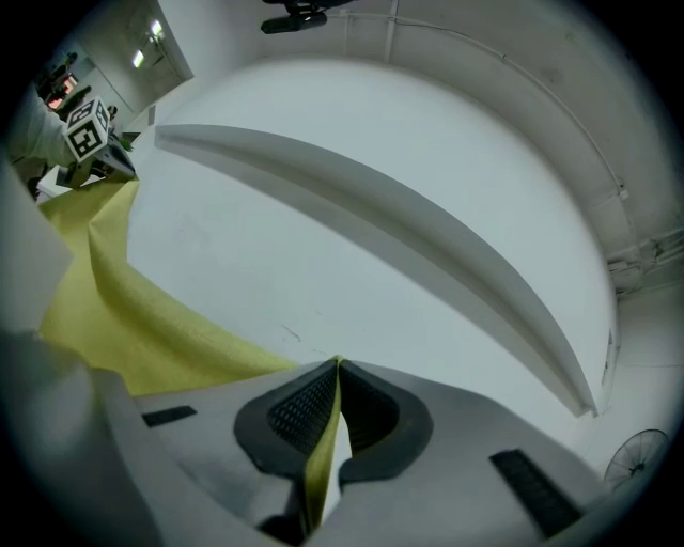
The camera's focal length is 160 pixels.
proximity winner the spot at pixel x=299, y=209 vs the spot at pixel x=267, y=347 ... the spot at pixel x=267, y=347
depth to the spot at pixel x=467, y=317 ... 46.1 centimeters
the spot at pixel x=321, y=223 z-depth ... 52.0 centimeters
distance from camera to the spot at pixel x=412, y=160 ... 39.1 centimeters
